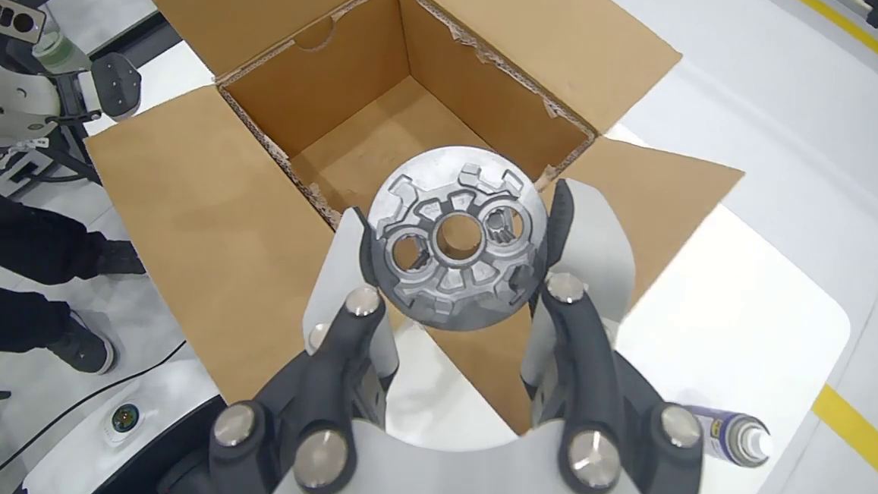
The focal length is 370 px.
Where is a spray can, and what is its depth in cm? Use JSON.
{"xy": [721, 426], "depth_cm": 31.9}
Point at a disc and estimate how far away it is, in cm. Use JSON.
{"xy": [454, 249], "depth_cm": 10.4}
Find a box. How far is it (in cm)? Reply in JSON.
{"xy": [409, 43], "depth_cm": 49.2}
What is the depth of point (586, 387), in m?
0.066
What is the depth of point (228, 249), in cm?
27.7
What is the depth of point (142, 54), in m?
0.910
